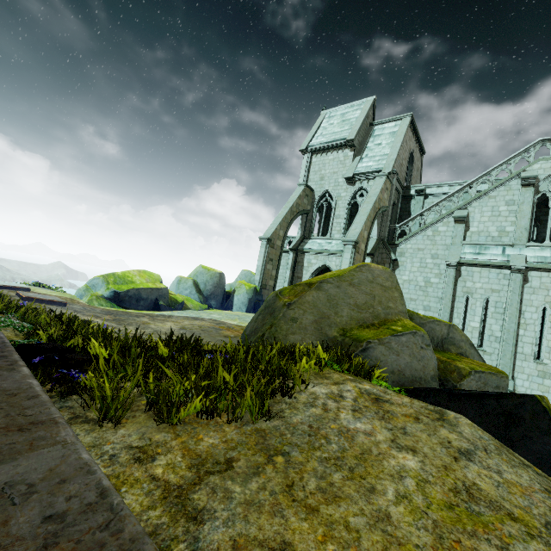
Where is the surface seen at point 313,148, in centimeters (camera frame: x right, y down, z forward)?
(358, -1186, 2573)

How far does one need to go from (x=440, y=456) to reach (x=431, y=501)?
548mm

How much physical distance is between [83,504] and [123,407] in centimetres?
127

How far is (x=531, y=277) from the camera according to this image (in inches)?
599

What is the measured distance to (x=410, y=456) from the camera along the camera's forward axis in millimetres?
2303

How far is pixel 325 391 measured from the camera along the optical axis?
331 cm

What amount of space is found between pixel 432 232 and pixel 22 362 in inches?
864

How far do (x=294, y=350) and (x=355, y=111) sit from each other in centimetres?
2799

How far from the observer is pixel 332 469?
6.91 feet

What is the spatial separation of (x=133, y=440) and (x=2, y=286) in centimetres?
986

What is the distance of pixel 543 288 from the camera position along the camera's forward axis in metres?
14.9

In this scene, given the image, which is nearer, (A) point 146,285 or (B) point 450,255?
(A) point 146,285

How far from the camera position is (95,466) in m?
1.60

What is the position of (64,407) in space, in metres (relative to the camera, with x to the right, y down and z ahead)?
(-2.01, 1.26, 2.62)

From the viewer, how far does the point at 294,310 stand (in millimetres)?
7840

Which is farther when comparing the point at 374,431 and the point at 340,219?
the point at 340,219

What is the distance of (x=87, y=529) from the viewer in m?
1.21

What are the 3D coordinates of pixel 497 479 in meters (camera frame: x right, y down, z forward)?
(1.75, 1.61, 2.18)

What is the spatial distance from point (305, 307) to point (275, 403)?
5038 mm

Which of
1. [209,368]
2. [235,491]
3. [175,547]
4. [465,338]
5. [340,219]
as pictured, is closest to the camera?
[175,547]

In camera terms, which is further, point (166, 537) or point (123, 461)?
point (123, 461)

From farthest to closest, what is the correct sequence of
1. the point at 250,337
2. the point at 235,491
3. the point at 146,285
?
the point at 146,285
the point at 250,337
the point at 235,491

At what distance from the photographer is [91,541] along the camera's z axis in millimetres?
1163
